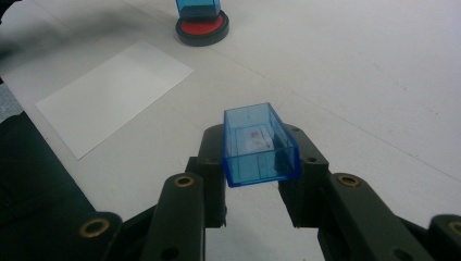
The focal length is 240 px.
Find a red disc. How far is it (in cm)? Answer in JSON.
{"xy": [197, 27], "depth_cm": 29.7}
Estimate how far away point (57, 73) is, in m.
0.289
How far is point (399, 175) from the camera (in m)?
0.183
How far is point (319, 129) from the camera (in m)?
0.213
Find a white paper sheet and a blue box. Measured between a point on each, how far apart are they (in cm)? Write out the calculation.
White paper sheet: at (91, 107), depth ≈ 25.2 cm
Blue box: at (257, 160), depth ≈ 7.6 cm
Gap in the image plane ≈ 16.0 cm
Depth gap = 25.2 - 7.6 = 17.6 cm
Straight-line distance = √(gap in the image plane² + depth gap²) = √(16.0² + 17.6²) = 23.8 cm
